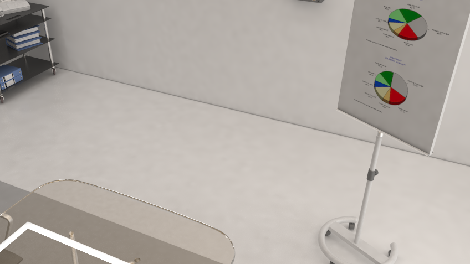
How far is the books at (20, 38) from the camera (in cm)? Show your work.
Edge pixels: (6, 41), (39, 35)
Physical size ≈ 38.3 cm
Size in the image = sqrt((39 - 6)^2 + (41 - 35)^2) = 34 px
Focal length ≈ 490 px
Depth = focal length * physical size / size in the image = 490 * 38.3 / 34 = 552.0 cm
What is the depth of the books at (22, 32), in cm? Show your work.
Edge pixels: (10, 36), (37, 27)
Physical size ≈ 33.7 cm
Size in the image = sqrt((37 - 10)^2 + (36 - 27)^2) = 28 px
Depth = focal length * physical size / size in the image = 490 * 33.7 / 28 = 589.8 cm
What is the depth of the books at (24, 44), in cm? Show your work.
Edge pixels: (6, 44), (41, 42)
Physical size ≈ 40.3 cm
Size in the image = sqrt((41 - 6)^2 + (44 - 42)^2) = 35 px
Depth = focal length * physical size / size in the image = 490 * 40.3 / 35 = 564.2 cm
